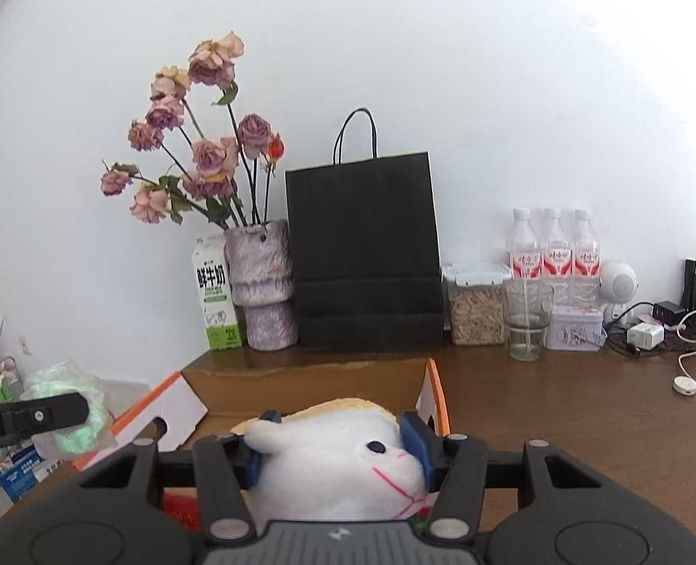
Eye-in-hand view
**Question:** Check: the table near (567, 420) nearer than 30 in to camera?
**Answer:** Yes.

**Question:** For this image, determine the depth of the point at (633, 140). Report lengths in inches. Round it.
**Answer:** Roughly 21 in.

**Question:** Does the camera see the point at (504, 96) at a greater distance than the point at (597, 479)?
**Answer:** Yes.

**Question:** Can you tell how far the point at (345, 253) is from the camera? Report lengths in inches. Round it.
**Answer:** Roughly 25 in.

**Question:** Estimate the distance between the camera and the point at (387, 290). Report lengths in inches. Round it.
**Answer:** Roughly 24 in.

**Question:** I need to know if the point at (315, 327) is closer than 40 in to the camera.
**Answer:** Yes.

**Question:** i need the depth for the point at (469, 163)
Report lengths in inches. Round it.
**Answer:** Roughly 25 in.

